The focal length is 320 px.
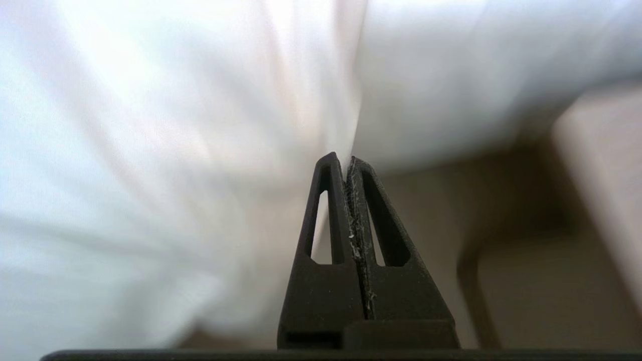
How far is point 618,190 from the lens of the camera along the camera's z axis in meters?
0.221
